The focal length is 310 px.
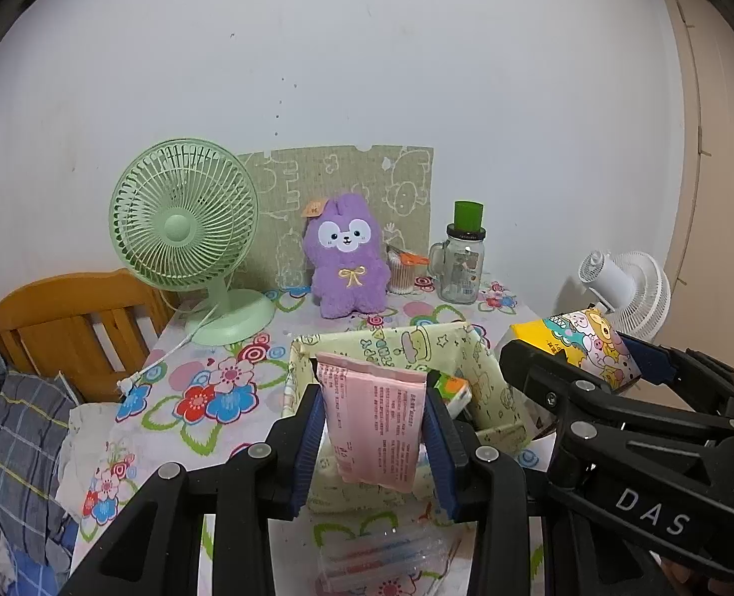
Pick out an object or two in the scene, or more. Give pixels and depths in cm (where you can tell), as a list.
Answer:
- clear pouch (382, 557)
- pink packet (374, 422): 10.5 cm
- fabric basket (487, 385): 27.0 cm

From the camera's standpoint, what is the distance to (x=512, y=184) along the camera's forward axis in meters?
0.61

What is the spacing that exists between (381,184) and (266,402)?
17.30 inches

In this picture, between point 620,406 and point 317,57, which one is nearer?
point 620,406

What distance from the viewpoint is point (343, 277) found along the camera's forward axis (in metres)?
0.50

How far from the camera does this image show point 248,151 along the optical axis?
494 millimetres

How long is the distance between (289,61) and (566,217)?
0.74 m

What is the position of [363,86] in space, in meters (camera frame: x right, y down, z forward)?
(-0.007, -0.394, 0.473)

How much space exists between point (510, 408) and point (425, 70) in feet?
1.93

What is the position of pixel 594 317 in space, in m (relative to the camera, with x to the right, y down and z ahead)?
(0.117, 0.008, 0.127)

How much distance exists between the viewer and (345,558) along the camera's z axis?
0.19 meters

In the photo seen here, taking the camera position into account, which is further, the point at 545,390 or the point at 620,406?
the point at 545,390

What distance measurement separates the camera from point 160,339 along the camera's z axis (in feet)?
1.52

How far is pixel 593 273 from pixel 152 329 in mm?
1051

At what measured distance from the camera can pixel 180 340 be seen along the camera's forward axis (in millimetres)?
462

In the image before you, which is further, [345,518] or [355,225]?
[355,225]

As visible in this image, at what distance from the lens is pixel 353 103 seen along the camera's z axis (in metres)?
0.49

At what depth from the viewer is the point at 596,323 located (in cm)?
12.5
